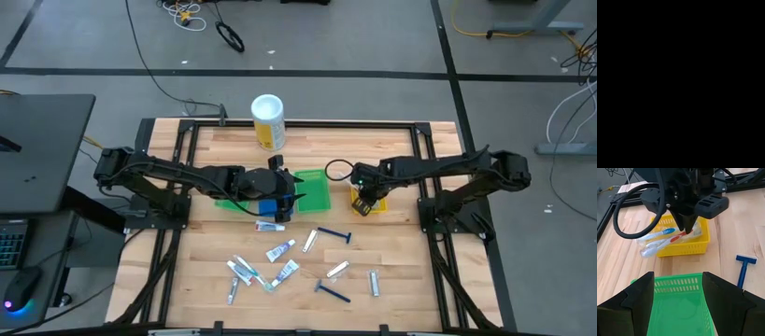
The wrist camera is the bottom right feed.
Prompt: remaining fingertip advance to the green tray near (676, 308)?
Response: 15.8 cm

